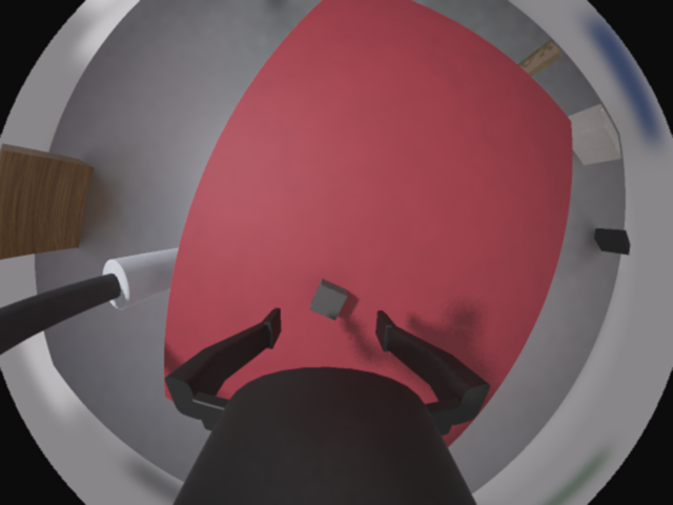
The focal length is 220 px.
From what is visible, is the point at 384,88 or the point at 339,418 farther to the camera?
the point at 384,88

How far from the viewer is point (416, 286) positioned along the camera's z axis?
27.8 centimetres

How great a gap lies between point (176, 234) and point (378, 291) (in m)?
1.406

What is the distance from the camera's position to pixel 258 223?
0.858 ft

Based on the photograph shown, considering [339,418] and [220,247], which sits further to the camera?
[220,247]

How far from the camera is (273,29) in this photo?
101.1 cm

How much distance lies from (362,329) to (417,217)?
0.165 m

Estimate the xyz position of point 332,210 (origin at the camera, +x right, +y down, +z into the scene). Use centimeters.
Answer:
(-0.4, -5.0, 26.3)

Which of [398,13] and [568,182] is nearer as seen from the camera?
[398,13]

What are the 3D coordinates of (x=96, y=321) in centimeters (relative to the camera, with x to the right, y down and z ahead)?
(-243.6, 69.8, 119.3)

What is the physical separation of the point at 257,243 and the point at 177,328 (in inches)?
7.98

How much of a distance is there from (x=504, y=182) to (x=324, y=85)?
0.307 m

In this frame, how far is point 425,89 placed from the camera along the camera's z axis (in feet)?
0.813

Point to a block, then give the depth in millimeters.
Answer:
(328, 299), 241 millimeters

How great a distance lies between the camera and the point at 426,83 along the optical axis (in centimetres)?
24.7

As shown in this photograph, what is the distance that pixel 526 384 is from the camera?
4.722 ft

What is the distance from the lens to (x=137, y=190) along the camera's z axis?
1.106m

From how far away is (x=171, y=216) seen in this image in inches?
45.03
